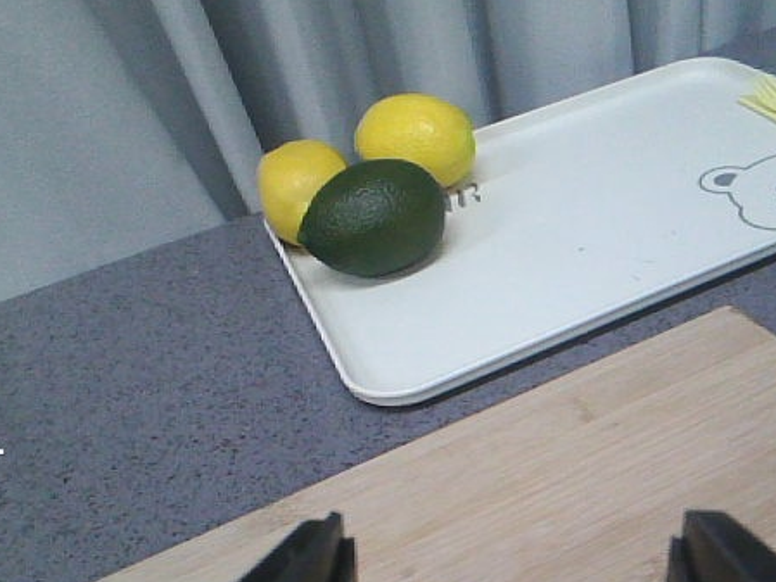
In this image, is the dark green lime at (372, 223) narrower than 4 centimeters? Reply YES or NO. NO
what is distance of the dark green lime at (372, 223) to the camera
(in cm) about 46.7 centimeters
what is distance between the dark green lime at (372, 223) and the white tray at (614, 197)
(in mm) about 161 millimeters
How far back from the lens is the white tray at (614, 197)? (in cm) about 53.8 centimeters
